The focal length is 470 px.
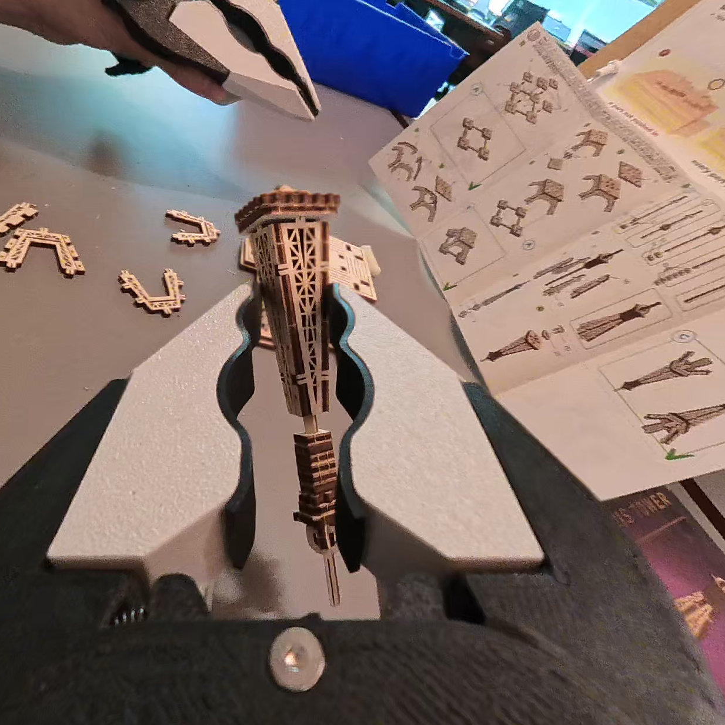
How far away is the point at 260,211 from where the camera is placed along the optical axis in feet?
0.43

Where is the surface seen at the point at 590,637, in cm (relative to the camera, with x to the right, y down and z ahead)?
(2.5, 3.1, 6.2)

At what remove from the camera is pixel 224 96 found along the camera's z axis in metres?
0.28

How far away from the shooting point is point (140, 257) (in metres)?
0.23

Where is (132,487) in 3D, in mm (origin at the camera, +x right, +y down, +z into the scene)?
(-36, 19, 69)

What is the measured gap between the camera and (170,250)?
0.811 feet

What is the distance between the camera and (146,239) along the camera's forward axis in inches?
9.56

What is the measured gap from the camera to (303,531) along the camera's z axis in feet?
0.61

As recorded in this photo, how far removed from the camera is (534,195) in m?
0.36

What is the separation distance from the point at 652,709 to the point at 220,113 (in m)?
0.45

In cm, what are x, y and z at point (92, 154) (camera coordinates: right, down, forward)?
(-17.0, -13.2, 26.5)

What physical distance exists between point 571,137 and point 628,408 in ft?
0.71

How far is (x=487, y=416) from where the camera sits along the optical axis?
91 millimetres

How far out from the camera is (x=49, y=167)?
0.24m

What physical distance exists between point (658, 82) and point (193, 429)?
17.50 inches
